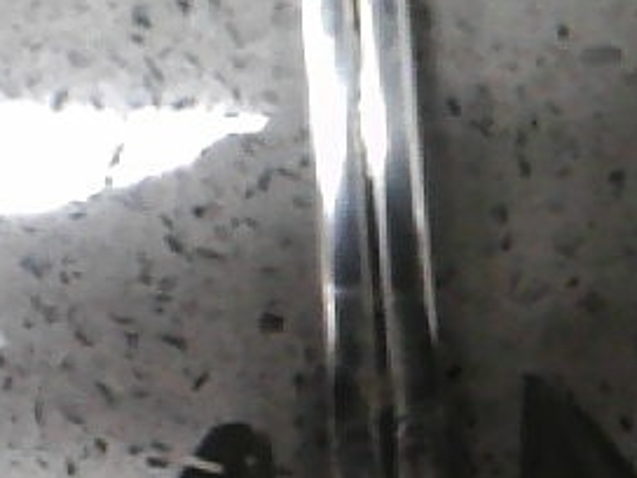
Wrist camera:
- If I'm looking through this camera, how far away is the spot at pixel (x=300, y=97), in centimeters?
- 11.9 centimeters
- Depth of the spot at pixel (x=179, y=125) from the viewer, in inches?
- 4.8 inches
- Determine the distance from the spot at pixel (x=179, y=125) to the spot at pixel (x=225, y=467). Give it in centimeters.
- 3.8 centimeters
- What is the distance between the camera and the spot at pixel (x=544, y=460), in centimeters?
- 10.3 centimeters
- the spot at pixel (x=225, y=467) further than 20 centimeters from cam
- nope
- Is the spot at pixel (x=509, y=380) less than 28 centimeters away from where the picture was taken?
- yep
